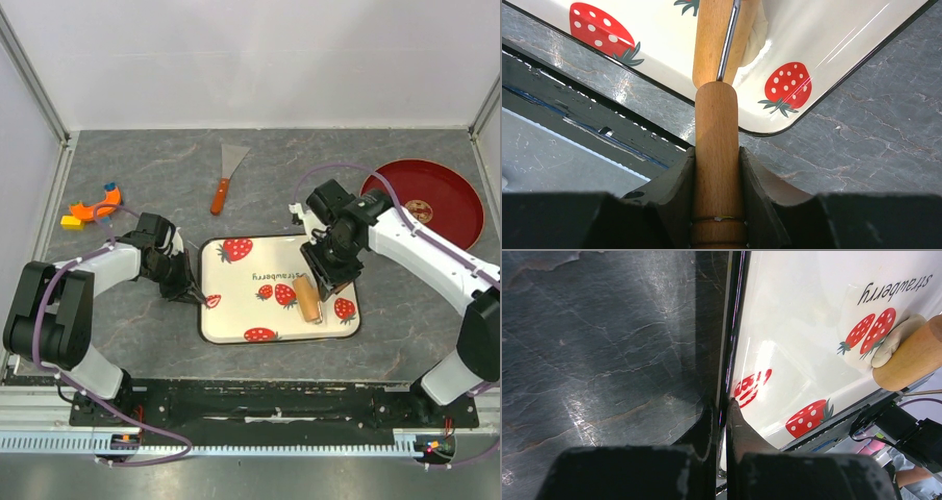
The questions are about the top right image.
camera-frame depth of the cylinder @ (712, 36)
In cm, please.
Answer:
roughly 16.3 cm
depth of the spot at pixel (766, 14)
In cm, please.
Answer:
roughly 18.9 cm
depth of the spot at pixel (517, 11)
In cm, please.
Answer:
roughly 23.6 cm
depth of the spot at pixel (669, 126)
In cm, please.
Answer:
roughly 30.8 cm
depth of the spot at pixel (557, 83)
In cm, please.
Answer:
roughly 29.3 cm
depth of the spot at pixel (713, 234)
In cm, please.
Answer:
roughly 10.3 cm
